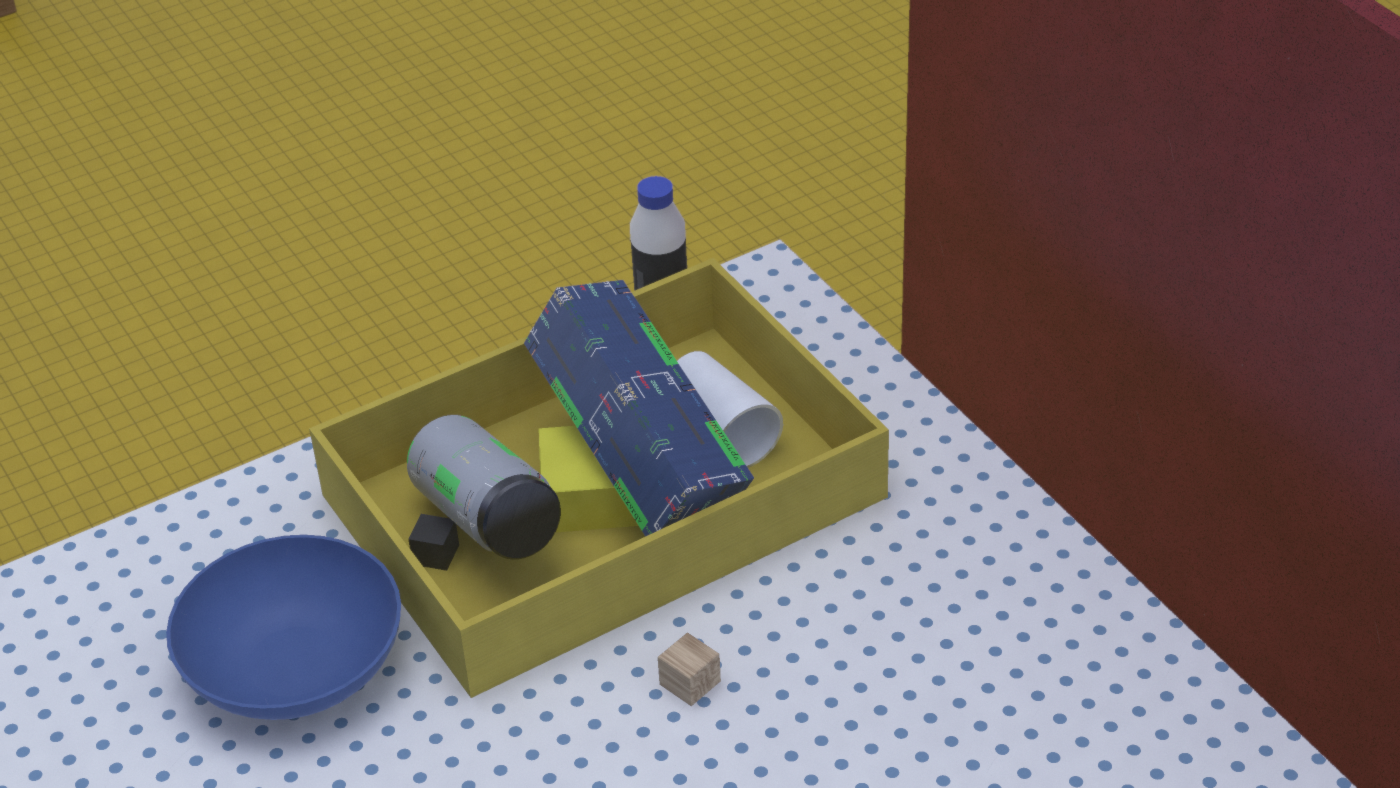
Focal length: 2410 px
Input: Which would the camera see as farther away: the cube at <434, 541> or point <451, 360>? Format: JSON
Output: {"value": "point <451, 360>"}
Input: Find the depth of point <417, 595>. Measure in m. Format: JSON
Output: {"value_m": 1.82}
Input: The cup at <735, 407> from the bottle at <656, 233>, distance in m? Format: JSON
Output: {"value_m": 0.20}
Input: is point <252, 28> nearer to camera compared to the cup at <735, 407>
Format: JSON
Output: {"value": false}
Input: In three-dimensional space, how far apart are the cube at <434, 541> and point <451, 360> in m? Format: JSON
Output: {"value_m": 1.22}
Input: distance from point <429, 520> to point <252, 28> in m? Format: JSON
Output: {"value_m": 1.95}
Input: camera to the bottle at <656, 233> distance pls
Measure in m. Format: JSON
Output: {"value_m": 2.05}
